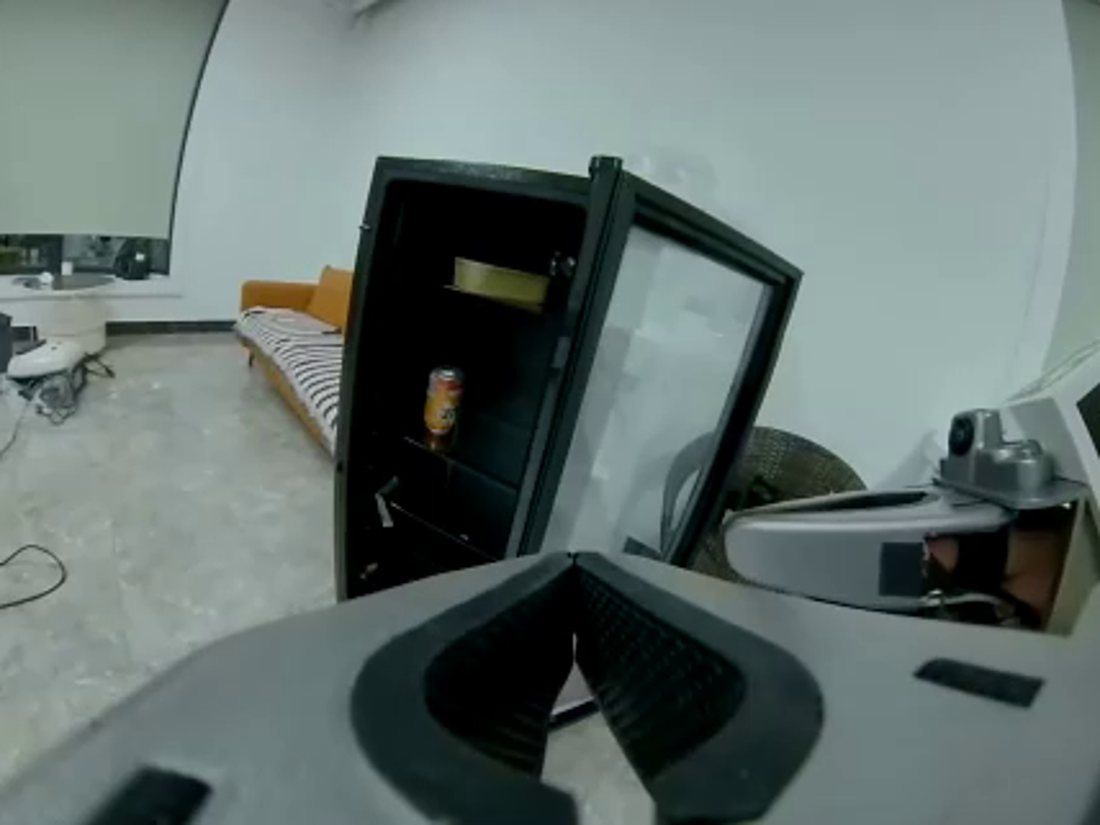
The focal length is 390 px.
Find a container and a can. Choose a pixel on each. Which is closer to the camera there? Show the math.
Container: at (502, 281), depth ≈ 59.2 cm
Can: at (443, 402), depth ≈ 66.7 cm
Depths: 59.2 < 66.7
Closer to the camera: container
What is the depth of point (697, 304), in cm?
48.8
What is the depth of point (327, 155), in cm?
219.2
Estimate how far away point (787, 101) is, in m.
0.86
